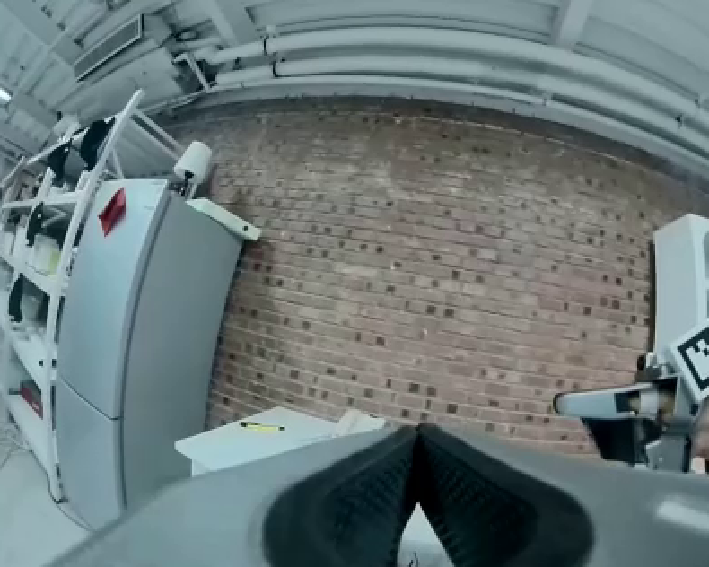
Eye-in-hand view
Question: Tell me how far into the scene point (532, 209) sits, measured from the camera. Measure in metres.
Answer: 1.116 m.

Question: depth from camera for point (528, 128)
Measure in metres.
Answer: 1.211 m.

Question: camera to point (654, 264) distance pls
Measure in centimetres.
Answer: 86.8 cm.

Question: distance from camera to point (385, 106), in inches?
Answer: 57.7 in.

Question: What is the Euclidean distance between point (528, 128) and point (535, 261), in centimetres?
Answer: 81.3 cm.

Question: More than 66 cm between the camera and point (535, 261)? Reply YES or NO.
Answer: YES.

